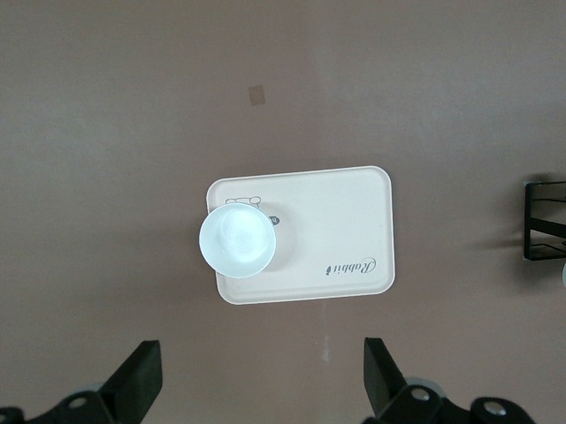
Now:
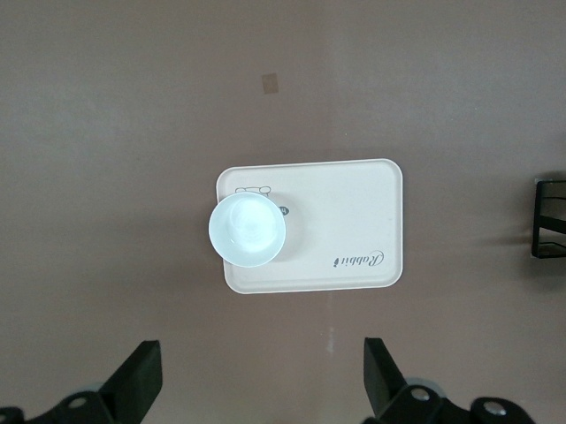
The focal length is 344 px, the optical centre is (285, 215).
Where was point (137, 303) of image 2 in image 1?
[132, 316]
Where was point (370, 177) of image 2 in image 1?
[359, 185]
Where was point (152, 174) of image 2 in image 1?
[143, 188]
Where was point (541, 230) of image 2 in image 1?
[532, 232]
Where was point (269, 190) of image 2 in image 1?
[259, 200]
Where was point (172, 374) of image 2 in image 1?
[169, 387]
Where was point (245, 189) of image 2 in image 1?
[235, 200]
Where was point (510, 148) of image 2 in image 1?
[497, 152]
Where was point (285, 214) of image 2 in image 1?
[275, 223]
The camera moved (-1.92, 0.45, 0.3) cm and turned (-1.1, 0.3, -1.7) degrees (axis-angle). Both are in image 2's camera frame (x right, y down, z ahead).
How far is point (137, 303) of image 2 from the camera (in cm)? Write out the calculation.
Match in image 1: (132, 316)
Lens distortion: small
Without the rotation = (132, 316) rotated by (1.1, -0.3, 1.7) degrees = (128, 305)
Shift in x = 128 - 137 = -9 px, too small to triangulate
Depth by eye ~ 61.7 cm
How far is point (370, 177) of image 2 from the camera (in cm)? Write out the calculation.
Match in image 1: (359, 185)
Lens distortion: small
Without the rotation = (359, 185) rotated by (1.1, -0.3, 1.7) degrees = (358, 181)
Shift in x = 358 - 370 = -12 px
Pixels from centre = 358 - 285 = 73 px
Depth = (focal length * move right - pixels from centre * move ahead) / shift = (344 * (-1.92) - 73 * 0.3) / (-12) = (-660.48 - 21.9) / (-12) = -682.38 / (-12) = 56.9 cm
